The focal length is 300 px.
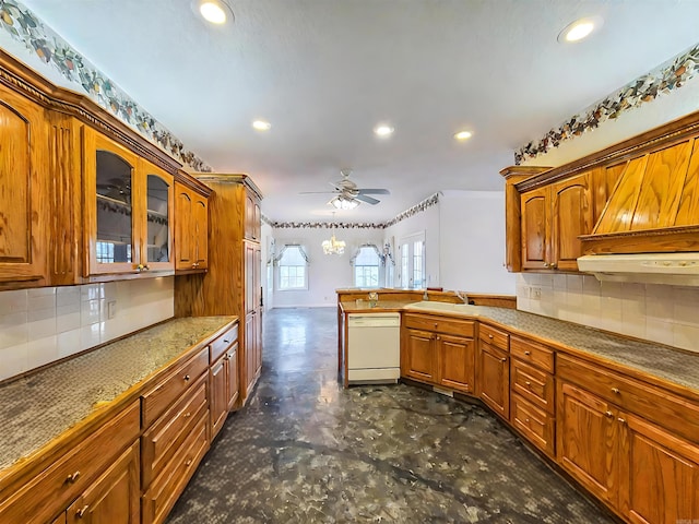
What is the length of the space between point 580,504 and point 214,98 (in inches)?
142

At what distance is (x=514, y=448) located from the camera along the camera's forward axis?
91.8 inches

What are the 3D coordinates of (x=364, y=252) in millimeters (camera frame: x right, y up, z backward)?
(474, 299, -9695)

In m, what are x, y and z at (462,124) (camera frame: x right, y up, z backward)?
(1.03, 1.25, -2.75)

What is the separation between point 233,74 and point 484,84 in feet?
5.63

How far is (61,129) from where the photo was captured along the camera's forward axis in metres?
1.32

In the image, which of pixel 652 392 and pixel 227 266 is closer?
pixel 652 392

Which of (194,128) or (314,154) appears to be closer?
(194,128)

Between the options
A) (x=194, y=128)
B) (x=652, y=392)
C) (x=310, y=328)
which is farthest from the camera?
(x=310, y=328)

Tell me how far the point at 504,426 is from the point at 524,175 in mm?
2304

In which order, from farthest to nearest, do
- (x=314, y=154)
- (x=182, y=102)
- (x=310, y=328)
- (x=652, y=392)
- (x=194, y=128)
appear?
(x=310, y=328), (x=314, y=154), (x=194, y=128), (x=182, y=102), (x=652, y=392)

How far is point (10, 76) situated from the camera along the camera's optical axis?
1.12m

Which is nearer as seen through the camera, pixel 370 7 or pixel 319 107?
pixel 370 7

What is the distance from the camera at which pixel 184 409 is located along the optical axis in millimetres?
1819

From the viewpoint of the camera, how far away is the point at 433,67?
191cm

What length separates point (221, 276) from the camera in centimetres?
293

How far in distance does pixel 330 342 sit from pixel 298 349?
2.18 feet

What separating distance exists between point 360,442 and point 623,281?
2.23 m

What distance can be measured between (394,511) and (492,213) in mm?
4869

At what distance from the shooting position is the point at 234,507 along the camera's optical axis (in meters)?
1.79

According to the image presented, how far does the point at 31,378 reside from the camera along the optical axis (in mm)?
1459

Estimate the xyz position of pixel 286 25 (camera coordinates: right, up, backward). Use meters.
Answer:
(-0.33, 1.24, -1.58)

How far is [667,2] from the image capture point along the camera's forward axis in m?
1.48
